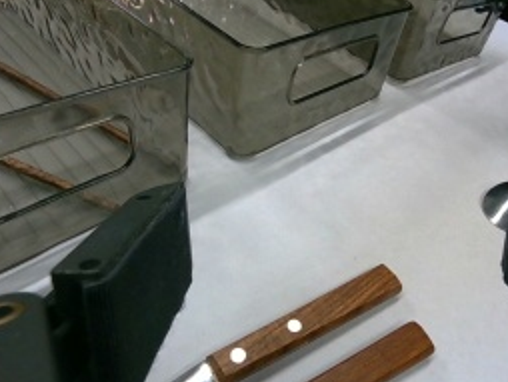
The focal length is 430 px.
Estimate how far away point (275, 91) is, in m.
0.246
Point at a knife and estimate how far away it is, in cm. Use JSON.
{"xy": [307, 323], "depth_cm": 18.4}
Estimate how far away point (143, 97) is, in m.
0.183
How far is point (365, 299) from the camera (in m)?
0.199
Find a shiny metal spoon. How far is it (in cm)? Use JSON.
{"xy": [499, 197], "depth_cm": 28.7}
